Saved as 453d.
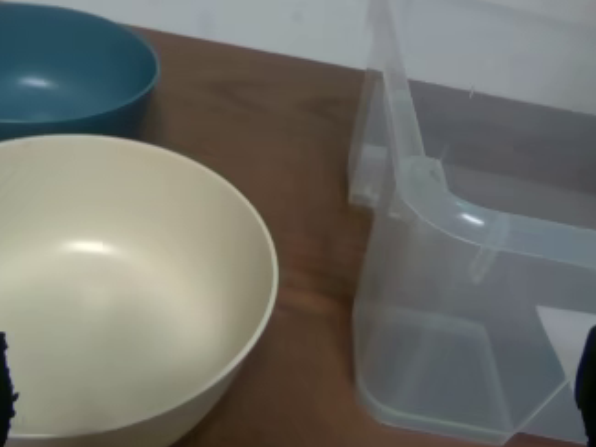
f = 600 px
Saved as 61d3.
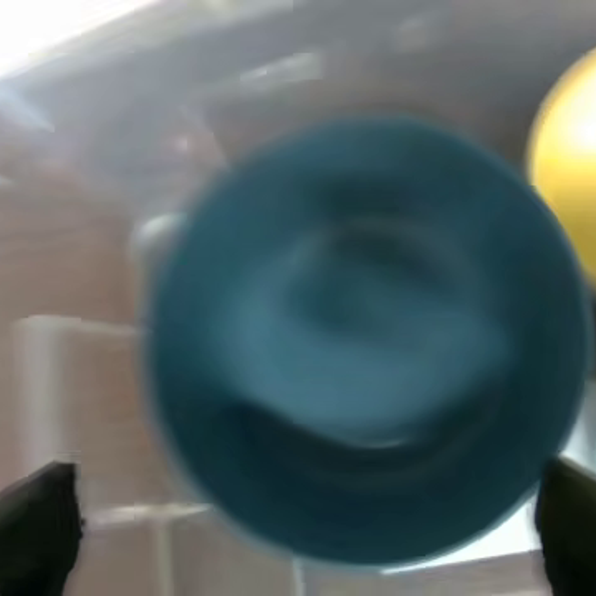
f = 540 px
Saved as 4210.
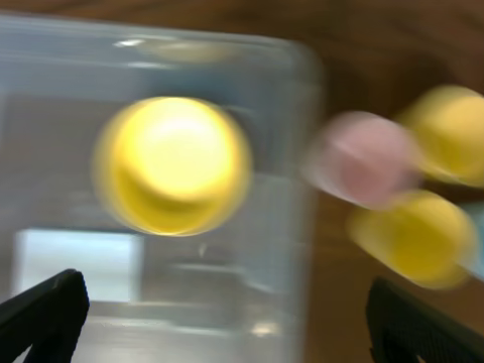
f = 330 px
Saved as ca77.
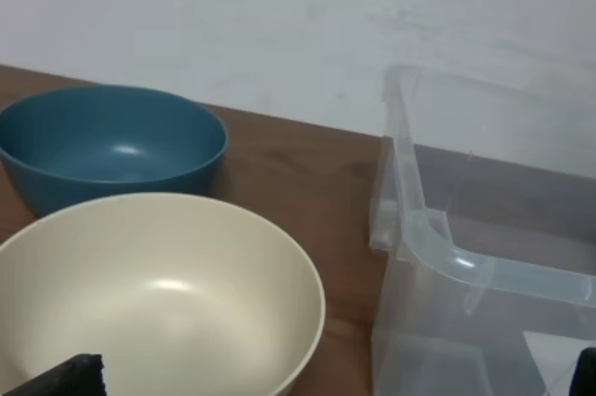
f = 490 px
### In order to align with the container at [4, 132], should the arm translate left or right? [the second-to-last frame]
Left.

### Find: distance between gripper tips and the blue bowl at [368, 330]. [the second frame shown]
About 168 millimetres.

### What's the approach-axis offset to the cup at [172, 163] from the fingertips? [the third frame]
About 205 millimetres.

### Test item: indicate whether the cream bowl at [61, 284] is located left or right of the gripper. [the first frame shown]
Left.

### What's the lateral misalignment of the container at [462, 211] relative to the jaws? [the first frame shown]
Right: 60 millimetres.

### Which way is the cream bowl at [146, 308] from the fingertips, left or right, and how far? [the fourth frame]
Left: 114 millimetres.

